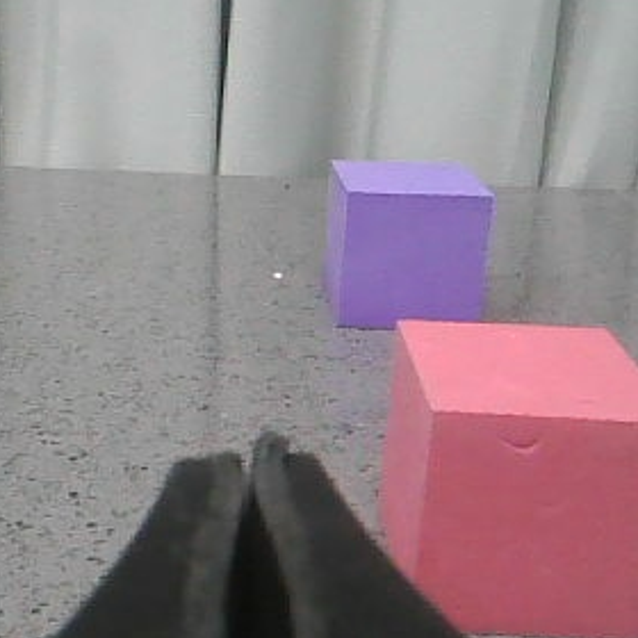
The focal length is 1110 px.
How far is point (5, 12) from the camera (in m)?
0.715
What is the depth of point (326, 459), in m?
0.364
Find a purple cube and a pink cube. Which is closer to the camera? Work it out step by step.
Purple cube: pixel (406, 242), depth ≈ 46.3 cm
Pink cube: pixel (532, 475), depth ≈ 26.4 cm
Compare the depths: 26.4 < 46.3
Closer: pink cube
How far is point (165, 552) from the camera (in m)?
0.095
